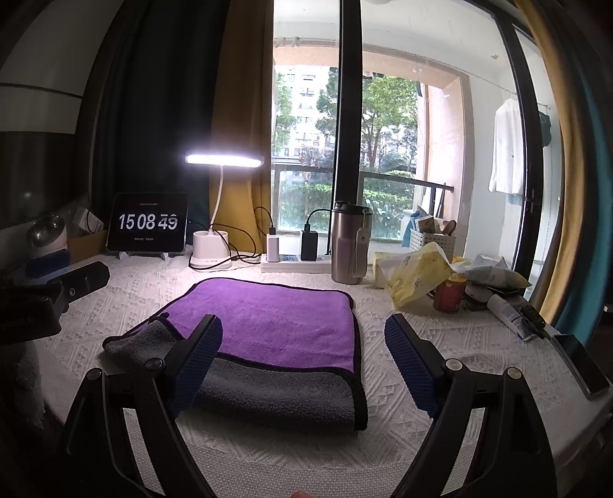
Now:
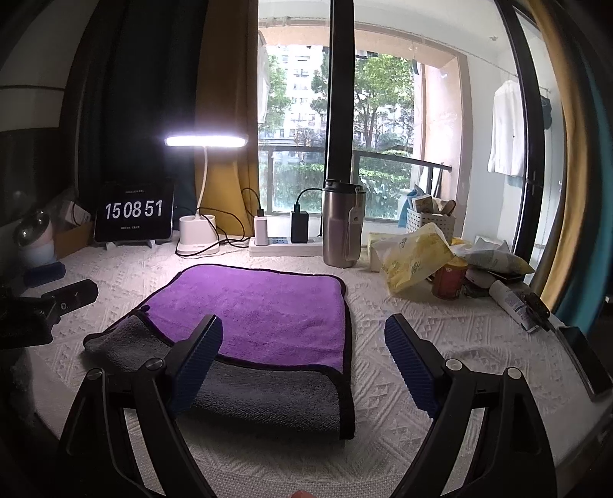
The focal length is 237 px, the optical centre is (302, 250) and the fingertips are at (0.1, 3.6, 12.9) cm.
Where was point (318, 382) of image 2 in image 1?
[332, 381]
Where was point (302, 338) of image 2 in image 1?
[315, 345]
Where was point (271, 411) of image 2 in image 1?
[293, 404]
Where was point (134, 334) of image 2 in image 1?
[157, 337]
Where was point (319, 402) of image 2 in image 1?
[334, 397]
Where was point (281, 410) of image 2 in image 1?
[301, 403]
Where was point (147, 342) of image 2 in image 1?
[169, 345]
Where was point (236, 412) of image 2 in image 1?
[261, 406]
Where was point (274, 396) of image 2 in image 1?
[294, 393]
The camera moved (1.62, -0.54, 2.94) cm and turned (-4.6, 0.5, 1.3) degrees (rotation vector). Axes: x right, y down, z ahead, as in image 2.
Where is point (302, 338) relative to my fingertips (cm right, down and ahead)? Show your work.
Same point in image 1: (315, 345)
Lens distortion: too large to triangulate
Depth ~ 25.5 cm
Right of the camera ~ -0.1 cm
Down from the camera ~ 10.0 cm
From the fingertips = (right, down, depth) - fingertips = (-0.1, 10.0, 25.5) - (0.1, 3.6, 12.9) = (-0.2, 6.4, 12.6) cm
Between the fingers? no
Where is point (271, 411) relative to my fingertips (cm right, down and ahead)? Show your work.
Same point in image 1: (293, 404)
Lens distortion: too large to triangulate
Depth ~ 14.2 cm
Right of the camera ~ -2.3 cm
Down from the camera ~ 11.7 cm
From the fingertips = (right, down, depth) - fingertips = (-2.3, 11.7, 14.2) - (0.1, 3.6, 12.9) = (-2.4, 8.1, 1.3) cm
Between the fingers? no
